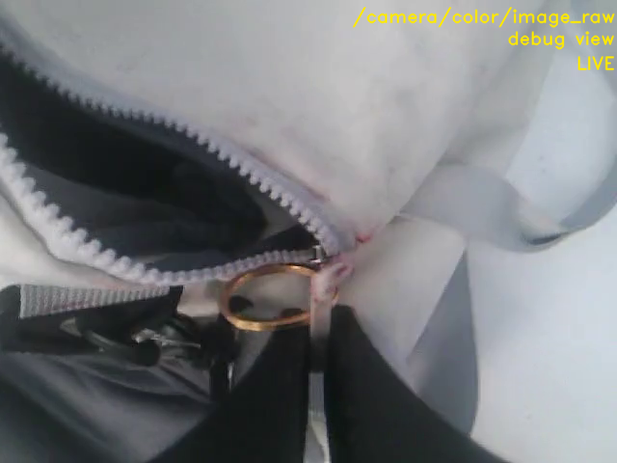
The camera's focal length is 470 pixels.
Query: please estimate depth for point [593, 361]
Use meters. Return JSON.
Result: {"answer_m": 0.275}
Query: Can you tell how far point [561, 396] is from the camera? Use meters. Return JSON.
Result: {"answer_m": 0.269}
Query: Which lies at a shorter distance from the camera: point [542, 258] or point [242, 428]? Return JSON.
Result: {"answer": "point [242, 428]"}
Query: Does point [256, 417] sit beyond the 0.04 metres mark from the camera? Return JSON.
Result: {"answer": true}
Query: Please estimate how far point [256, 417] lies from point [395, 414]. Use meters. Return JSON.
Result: {"answer_m": 0.021}
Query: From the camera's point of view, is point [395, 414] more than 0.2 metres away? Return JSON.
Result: {"answer": false}
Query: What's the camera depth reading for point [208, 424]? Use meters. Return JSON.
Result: {"answer_m": 0.070}
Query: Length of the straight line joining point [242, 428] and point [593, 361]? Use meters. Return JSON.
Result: {"answer_m": 0.277}
